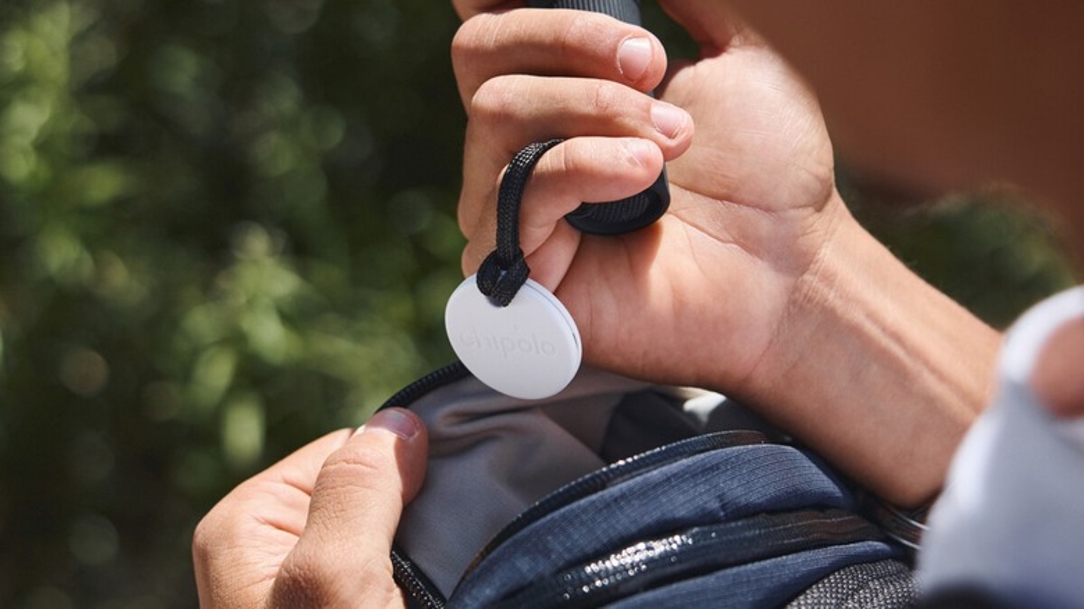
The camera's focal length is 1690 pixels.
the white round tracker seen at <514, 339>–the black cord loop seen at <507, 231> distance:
28 millimeters.
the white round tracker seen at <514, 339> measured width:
37 millimeters.
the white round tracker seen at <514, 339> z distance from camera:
434 millimeters.
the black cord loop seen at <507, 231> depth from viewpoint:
428 millimeters.
